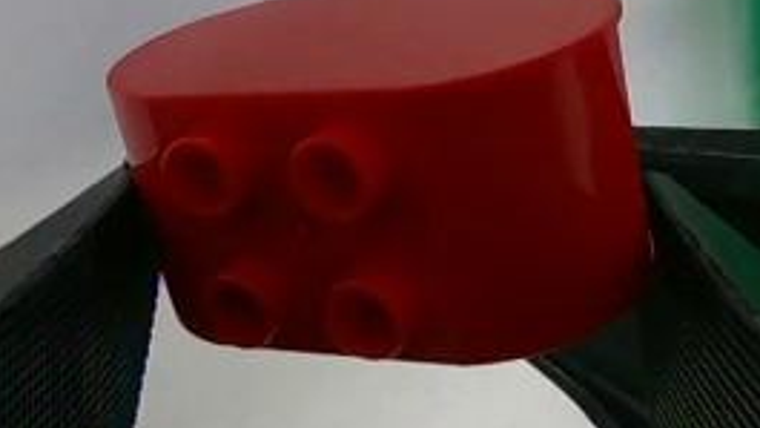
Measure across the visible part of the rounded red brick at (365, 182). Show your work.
True span ≈ 5.5 cm
Endpoints: (152, 211), (636, 147)
Span in the image = √((636 - 152)² + (211 - 147)²) = 488 px
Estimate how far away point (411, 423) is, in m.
0.396
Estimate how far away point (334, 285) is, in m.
0.118
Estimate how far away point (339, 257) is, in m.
0.119
